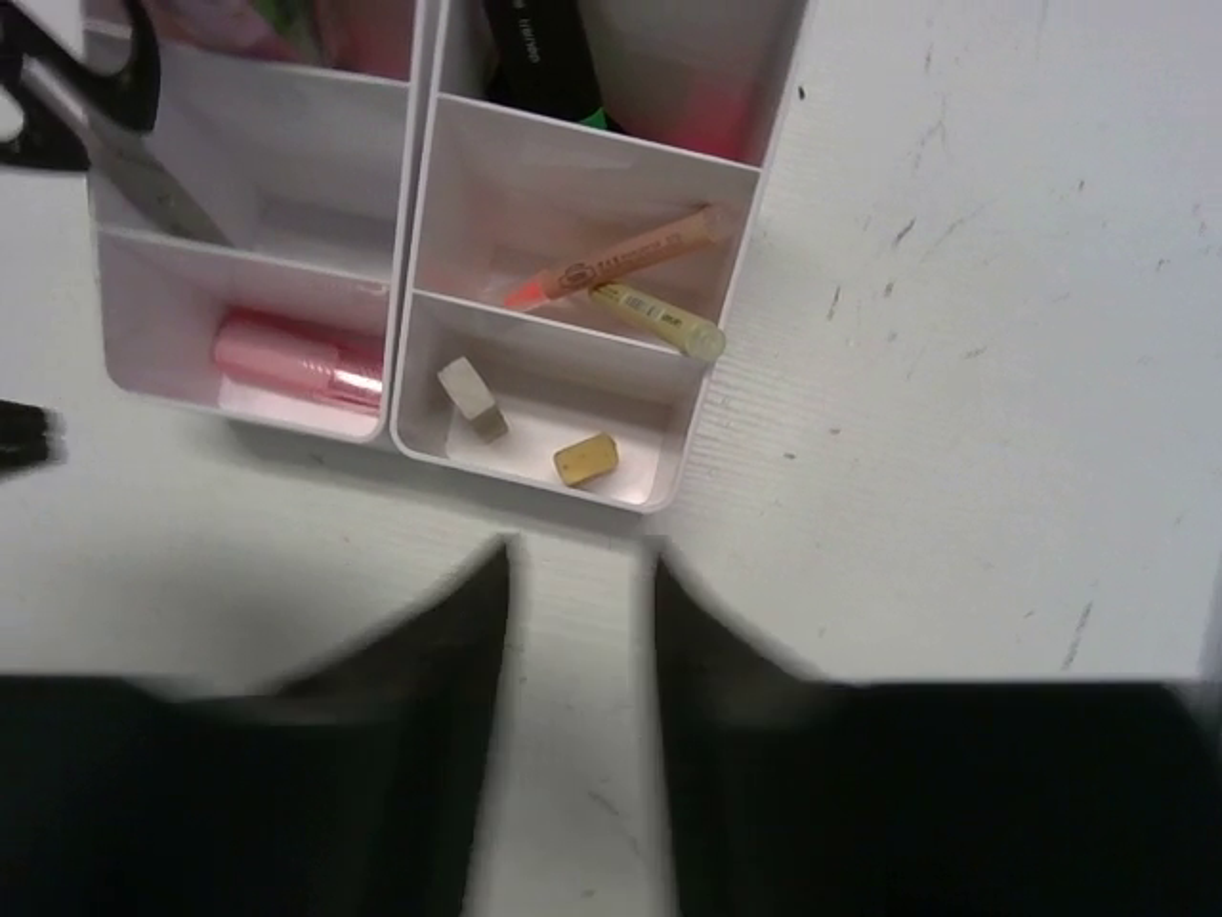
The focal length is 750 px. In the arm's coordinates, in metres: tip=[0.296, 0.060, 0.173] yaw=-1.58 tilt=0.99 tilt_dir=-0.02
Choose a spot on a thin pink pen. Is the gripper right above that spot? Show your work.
Thin pink pen: at (621, 255)
Spot straight below the gripper: (591, 550)
Error right in the image ≈ 0.010 m
Error up in the image ≈ 0.099 m
Image right, in the arm's axes = (cos(yaw), sin(yaw)) = (cos(-1.58), sin(-1.58)) = (-0.009, -1.000)
Image up, in the arm's axes = (-sin(yaw), cos(yaw)) = (1.000, -0.009)
Move = error right × image right + error up × image up = 0.010 × (-0.009, -1.000) + 0.099 × (1.000, -0.009) = (0.099, -0.011) m
New position = tip + move = (0.296, 0.060) + (0.099, -0.011) = (0.395, 0.049) m
Distance to move = √(0.099² + (-0.011)²) = 0.100 m
Lined up (within 0.02 m)? 0.100 ≥ 0.02, so no
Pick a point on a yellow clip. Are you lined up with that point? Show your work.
Yellow clip: at (587, 461)
Spot straight below the gripper: (591, 550)
Error right in the image ≈ -0.001 m
Error up in the image ≈ 0.033 m
Image right, in the arm's axes = (cos(yaw), sin(yaw)) = (cos(-1.58), sin(-1.58)) = (-0.009, -1.000)
Image up, in the arm's axes = (-sin(yaw), cos(yaw)) = (1.000, -0.009)
Move = error right × image right + error up × image up = -0.001 × (-0.009, -1.000) + 0.033 × (1.000, -0.009) = (0.033, 0.001) m
New position = tip + move = (0.296, 0.060) + (0.033, 0.001) = (0.329, 0.061) m
Distance to move = √(0.033² + 0.001²) = 0.033 m
Lined up (within 0.02 m)? 0.033 ≥ 0.02, so no
